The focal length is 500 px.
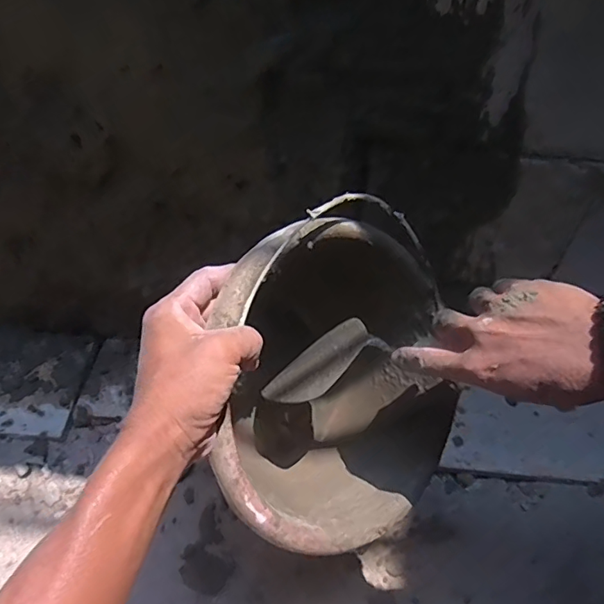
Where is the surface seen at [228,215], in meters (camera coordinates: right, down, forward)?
(-0.094, -0.110, 0.638)

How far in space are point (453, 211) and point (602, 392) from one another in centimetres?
35.7

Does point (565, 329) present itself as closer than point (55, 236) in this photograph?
Yes

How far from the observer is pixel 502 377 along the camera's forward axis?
1.062 ft

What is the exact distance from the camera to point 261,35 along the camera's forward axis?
18.47 inches

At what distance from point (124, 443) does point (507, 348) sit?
23.9cm

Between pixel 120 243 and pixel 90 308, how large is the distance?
156 millimetres

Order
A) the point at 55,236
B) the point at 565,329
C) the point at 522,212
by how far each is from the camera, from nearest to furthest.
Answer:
the point at 565,329 → the point at 522,212 → the point at 55,236

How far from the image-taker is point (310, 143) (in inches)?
21.54

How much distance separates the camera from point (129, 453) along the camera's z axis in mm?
266

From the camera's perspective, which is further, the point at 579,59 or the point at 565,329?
the point at 579,59

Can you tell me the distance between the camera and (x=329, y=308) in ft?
1.764

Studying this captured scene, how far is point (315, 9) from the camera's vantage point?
1.484 ft

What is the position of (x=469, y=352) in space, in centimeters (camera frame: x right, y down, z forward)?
(11.2, 3.4, 33.5)

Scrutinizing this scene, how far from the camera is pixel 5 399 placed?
0.749m

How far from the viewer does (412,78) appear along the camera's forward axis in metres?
0.498

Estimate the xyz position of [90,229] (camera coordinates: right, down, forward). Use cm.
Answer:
(-28.4, -9.8, 67.1)

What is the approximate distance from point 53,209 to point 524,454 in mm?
725

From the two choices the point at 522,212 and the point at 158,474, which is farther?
the point at 522,212

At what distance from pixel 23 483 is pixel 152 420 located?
53.3 centimetres

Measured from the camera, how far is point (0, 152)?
59.6cm

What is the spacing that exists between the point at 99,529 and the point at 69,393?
0.574 meters

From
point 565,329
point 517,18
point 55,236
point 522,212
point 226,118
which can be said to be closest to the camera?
point 565,329
